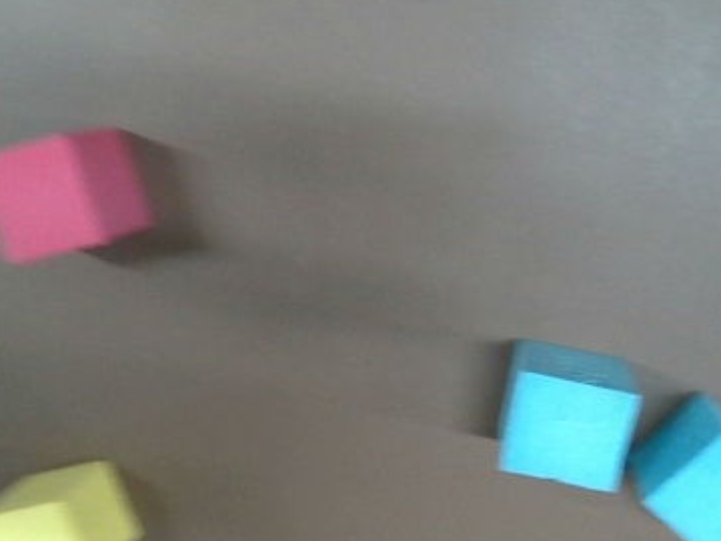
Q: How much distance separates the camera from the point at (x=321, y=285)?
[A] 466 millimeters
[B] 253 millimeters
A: A
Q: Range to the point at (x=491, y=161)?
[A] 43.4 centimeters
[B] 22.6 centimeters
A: A
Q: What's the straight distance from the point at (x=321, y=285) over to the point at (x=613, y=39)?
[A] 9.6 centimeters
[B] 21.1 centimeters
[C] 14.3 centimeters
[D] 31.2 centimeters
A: B
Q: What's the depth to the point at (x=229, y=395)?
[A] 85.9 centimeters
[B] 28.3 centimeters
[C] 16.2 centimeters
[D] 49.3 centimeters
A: D
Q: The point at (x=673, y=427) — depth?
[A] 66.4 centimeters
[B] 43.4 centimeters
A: B
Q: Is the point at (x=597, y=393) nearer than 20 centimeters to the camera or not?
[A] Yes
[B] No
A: B
